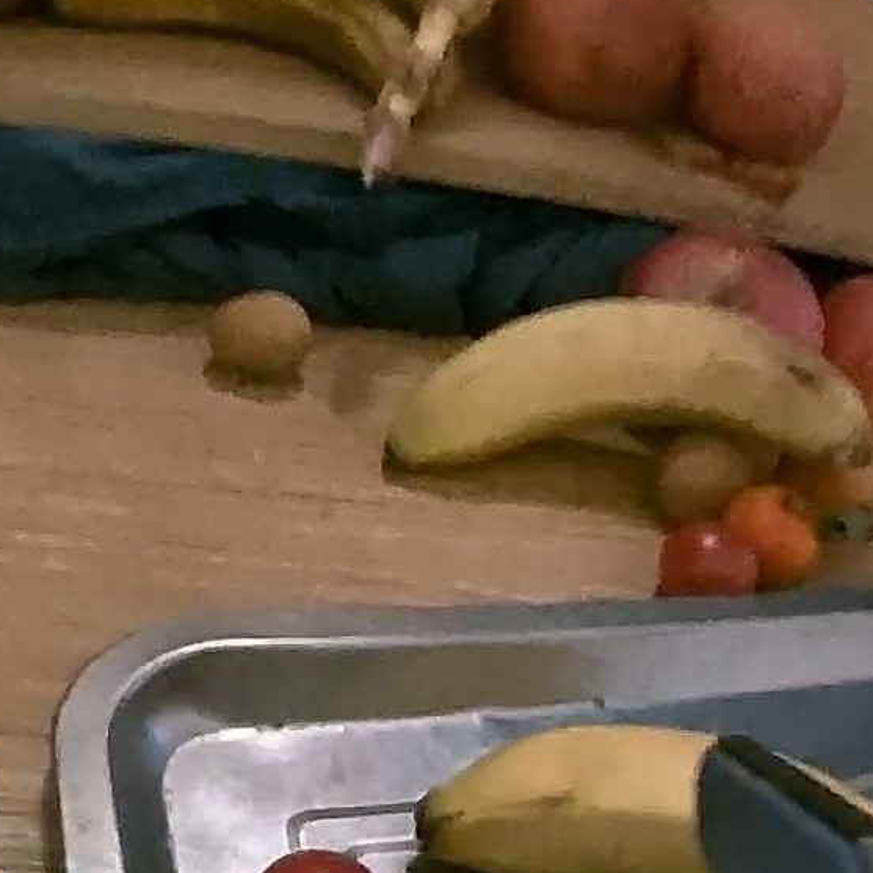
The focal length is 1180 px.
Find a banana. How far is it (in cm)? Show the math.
Pixel: (594, 359)
Endpoints: (419, 384), (846, 378)
Apparent size = √((846 - 419)² + (384 - 378)²) = 427 px
Physical size ≈ 12.0 cm
Depth = focal length · physical size / apparent size = 1180 · 12.0 / 427 = 33.2 cm
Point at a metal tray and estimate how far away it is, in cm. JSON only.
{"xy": [212, 742], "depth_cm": 22.9}
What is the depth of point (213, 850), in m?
0.208
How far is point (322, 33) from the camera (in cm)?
38.2
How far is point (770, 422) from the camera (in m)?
0.308
